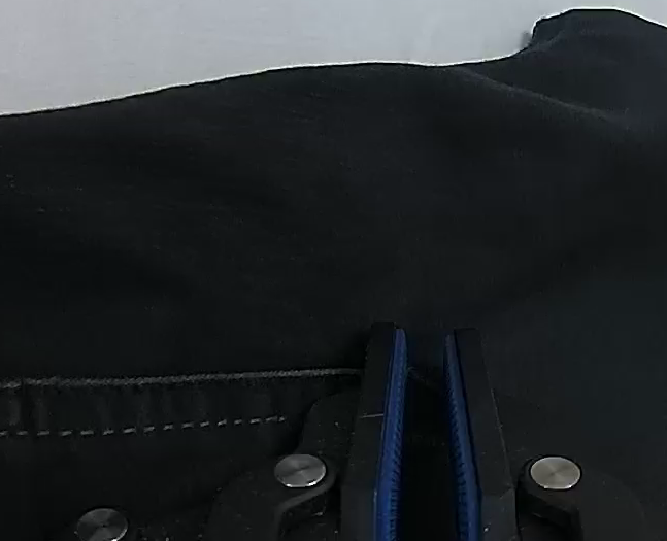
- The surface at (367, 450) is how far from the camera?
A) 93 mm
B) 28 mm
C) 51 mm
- A)
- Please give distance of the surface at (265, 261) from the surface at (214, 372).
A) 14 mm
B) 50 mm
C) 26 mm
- C)
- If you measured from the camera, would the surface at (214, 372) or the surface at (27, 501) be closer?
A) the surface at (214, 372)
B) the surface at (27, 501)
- B)
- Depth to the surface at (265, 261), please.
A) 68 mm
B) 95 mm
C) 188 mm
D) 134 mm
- D)
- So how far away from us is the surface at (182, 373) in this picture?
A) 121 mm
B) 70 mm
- A)
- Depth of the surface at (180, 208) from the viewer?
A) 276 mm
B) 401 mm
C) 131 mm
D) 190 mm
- C)
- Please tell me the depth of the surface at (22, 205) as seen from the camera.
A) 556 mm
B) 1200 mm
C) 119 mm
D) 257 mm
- C)
